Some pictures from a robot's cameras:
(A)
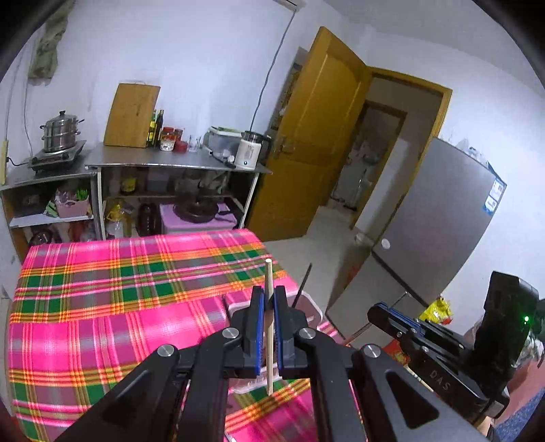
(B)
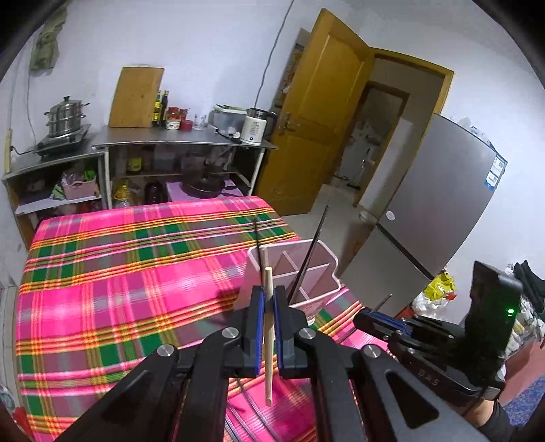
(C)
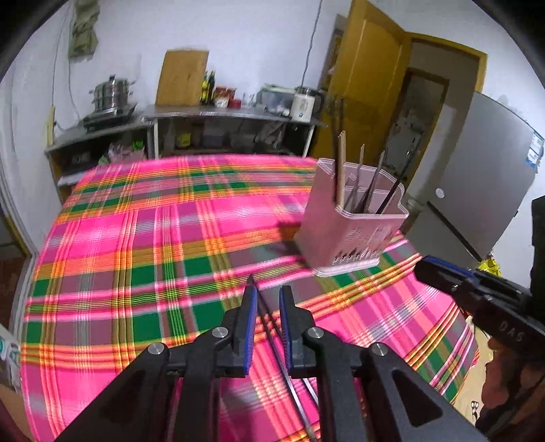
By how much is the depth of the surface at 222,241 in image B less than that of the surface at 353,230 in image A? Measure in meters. 2.621
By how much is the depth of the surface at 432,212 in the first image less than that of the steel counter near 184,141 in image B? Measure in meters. 0.199
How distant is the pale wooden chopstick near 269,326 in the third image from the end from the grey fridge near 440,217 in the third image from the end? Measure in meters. 1.087
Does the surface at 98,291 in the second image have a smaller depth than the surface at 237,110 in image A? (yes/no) Yes
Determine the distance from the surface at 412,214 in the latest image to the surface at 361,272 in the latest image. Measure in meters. 2.489
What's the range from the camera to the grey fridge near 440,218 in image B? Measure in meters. 0.818
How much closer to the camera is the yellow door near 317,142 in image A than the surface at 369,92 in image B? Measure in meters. 0.977
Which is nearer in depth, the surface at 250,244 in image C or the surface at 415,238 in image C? surface at 250,244 in image C
